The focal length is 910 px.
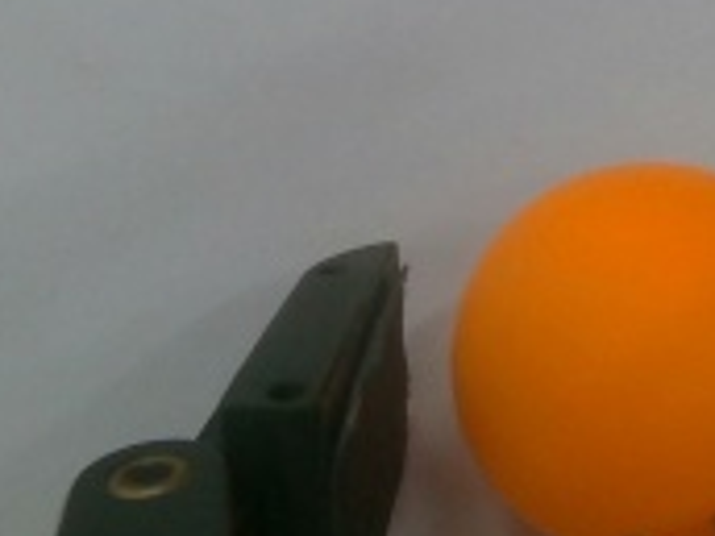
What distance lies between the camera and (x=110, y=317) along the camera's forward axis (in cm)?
12.0

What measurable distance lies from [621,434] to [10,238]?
86mm

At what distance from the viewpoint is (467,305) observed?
3.09 inches

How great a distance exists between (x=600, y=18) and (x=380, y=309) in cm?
7.9

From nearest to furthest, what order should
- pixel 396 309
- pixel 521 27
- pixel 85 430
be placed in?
pixel 396 309 → pixel 85 430 → pixel 521 27

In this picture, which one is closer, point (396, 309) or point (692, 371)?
point (692, 371)

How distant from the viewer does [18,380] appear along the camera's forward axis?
11.7cm

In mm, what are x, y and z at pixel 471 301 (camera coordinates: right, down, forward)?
(10, 3, 78)

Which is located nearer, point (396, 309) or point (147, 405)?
point (396, 309)

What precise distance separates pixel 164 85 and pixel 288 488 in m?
0.084

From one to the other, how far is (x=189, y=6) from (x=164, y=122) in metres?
0.023

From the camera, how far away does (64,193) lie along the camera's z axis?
0.130 m

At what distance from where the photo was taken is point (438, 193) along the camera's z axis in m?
0.126

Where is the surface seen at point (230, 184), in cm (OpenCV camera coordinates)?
(-1.7, -1.1, 12.9)

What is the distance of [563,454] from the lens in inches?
3.07

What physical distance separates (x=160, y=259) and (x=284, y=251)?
0.016m

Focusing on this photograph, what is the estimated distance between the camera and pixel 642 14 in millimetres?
141

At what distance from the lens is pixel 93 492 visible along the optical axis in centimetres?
6.7

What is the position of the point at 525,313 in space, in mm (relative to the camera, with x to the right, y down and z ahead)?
(14, 4, 72)

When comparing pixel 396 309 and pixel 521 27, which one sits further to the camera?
pixel 521 27

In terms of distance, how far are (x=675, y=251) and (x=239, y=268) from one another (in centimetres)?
6.7

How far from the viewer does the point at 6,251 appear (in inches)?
4.96

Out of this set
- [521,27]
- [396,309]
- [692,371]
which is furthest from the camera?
[521,27]
